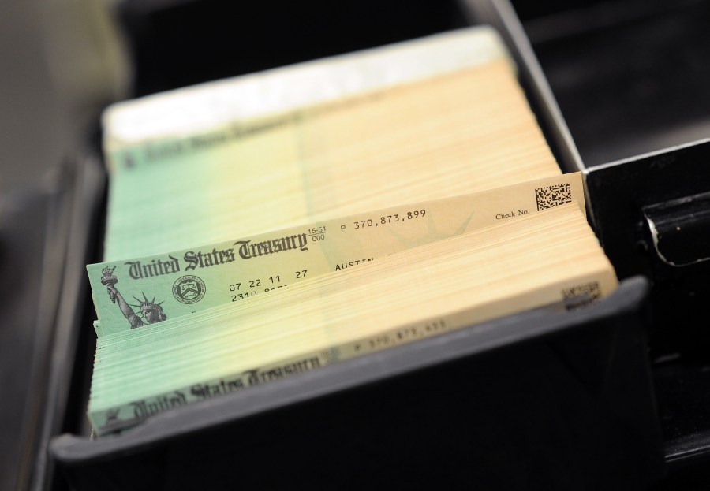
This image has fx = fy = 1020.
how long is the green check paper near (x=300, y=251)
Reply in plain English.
Roughly 18.3 centimetres at its longest.
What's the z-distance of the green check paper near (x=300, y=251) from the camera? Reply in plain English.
Around 37.6 centimetres.
